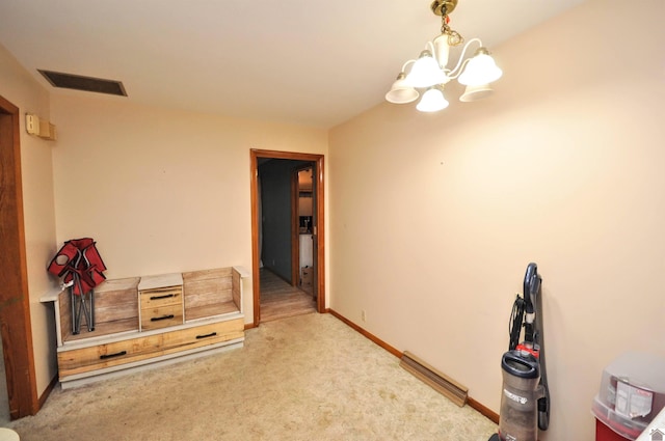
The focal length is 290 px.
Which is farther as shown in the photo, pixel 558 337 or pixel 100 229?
pixel 100 229

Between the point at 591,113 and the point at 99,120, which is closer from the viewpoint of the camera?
the point at 591,113

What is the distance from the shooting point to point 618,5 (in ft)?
4.50

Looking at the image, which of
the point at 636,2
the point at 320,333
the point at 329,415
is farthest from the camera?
the point at 320,333

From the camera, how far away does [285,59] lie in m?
2.03

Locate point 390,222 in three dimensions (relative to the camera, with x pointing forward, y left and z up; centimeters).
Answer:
(290, -58, -2)

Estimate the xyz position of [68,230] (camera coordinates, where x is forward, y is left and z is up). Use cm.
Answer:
(270, 249, -10)

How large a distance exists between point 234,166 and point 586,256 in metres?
3.25

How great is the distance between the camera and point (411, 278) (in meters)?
2.66

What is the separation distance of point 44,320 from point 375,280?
2.91 metres

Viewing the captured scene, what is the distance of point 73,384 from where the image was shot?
7.84 ft

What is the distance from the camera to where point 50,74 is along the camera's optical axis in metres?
2.23

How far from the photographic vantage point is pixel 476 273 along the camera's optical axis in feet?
6.86

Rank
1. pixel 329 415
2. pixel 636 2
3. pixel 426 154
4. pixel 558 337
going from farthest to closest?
pixel 426 154
pixel 329 415
pixel 558 337
pixel 636 2

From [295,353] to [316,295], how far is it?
1.41 metres

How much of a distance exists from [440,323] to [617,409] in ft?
4.06

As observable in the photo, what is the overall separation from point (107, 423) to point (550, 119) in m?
3.47

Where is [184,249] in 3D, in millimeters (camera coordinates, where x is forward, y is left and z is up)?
(3197, 1652, -325)

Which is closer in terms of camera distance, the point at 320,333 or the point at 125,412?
the point at 125,412

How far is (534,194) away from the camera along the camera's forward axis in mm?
1736

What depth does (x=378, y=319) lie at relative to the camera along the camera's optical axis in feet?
10.2

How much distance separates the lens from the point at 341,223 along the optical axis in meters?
3.74

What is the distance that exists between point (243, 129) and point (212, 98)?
69 cm
